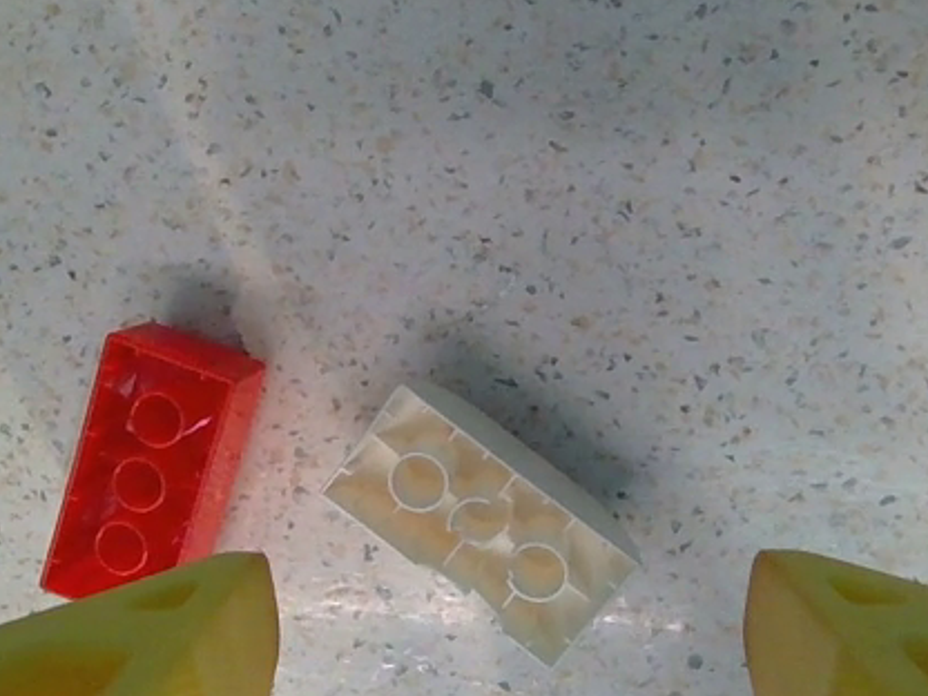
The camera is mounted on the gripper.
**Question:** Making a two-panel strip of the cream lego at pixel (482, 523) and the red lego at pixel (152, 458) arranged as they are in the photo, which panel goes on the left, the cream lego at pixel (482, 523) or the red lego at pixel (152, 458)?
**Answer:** the red lego

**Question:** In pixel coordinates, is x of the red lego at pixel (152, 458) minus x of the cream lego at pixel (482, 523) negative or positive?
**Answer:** negative

